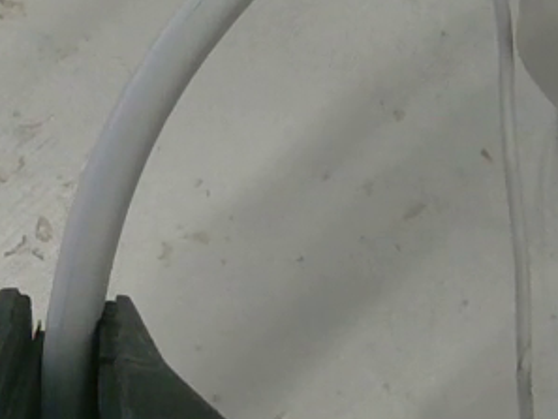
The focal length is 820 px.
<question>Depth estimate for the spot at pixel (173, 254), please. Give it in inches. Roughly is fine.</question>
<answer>14</answer>
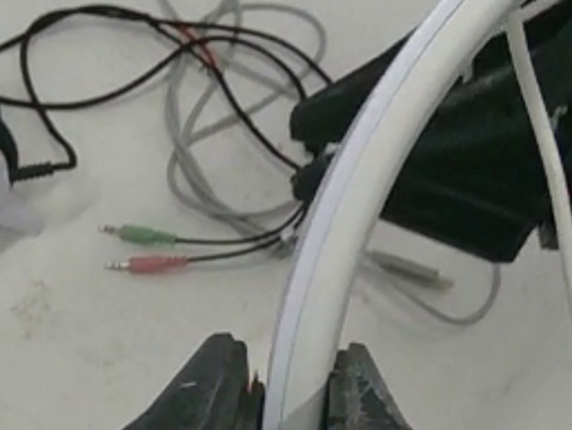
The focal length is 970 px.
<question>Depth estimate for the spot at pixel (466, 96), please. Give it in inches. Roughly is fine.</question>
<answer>12</answer>
